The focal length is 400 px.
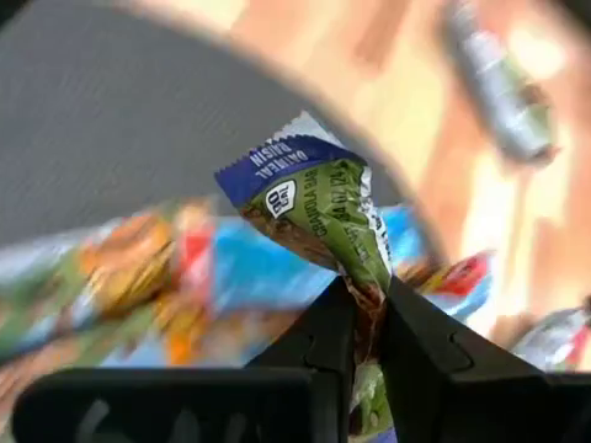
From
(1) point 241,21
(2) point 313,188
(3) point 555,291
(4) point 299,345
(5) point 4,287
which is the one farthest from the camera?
(3) point 555,291

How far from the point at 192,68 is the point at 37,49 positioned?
6.3 cm

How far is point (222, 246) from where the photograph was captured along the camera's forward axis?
0.164 meters

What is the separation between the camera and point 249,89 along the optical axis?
0.212 meters

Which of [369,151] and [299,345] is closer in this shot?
[299,345]

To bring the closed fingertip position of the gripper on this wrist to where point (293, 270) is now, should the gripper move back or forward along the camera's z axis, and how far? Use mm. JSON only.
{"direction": "forward", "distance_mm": 64}

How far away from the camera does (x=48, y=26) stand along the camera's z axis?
0.598 ft

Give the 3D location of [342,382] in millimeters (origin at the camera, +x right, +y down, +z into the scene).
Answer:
(7, 24, 58)

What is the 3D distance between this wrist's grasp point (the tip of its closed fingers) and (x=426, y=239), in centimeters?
13.2

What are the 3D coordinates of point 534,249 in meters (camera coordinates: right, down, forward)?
(0.169, 0.020, 0.267)

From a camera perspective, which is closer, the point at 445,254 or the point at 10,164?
the point at 10,164

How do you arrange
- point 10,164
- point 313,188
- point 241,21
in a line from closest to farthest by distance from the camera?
point 313,188 < point 10,164 < point 241,21

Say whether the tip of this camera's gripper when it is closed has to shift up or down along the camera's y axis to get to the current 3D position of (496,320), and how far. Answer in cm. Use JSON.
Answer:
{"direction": "down", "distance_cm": 4.1}

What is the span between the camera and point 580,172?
31.4 centimetres

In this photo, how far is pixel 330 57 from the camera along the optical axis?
0.241m

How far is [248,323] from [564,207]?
27.1 centimetres

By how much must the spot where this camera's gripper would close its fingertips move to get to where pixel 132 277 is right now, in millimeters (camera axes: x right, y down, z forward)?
(-79, 0, 41)

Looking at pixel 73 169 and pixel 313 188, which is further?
pixel 73 169

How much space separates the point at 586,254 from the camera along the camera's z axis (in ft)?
0.948

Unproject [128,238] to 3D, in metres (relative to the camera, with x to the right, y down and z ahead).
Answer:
(-0.062, 0.006, 0.155)

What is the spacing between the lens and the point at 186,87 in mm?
199

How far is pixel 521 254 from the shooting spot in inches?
10.23

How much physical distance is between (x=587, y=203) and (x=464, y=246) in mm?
154

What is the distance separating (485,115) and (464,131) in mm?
30

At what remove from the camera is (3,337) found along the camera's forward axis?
0.132 metres

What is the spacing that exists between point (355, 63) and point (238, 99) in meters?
0.085

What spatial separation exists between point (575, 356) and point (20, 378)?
10.32 inches
